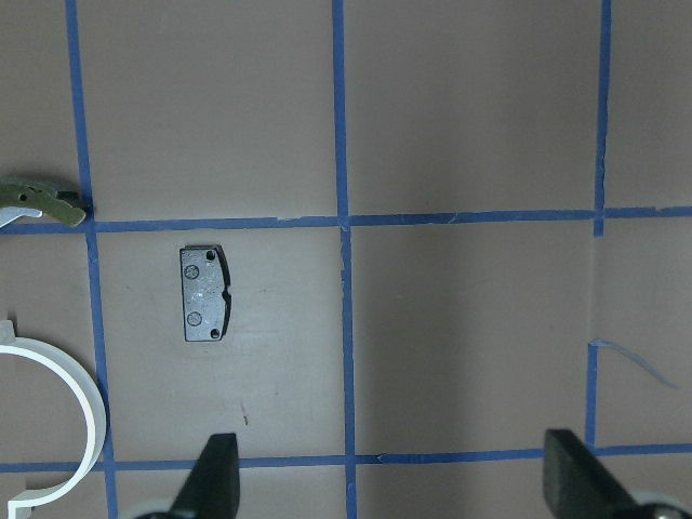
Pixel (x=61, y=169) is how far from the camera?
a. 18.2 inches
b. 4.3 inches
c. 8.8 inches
a
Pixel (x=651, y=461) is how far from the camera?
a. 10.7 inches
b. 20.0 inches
b
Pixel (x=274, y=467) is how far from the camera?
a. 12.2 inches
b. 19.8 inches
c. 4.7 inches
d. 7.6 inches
b
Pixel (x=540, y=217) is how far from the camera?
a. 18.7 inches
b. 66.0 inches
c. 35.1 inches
a
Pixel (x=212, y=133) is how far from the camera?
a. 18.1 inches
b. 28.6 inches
a
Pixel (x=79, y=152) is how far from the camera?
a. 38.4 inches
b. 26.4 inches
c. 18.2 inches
c
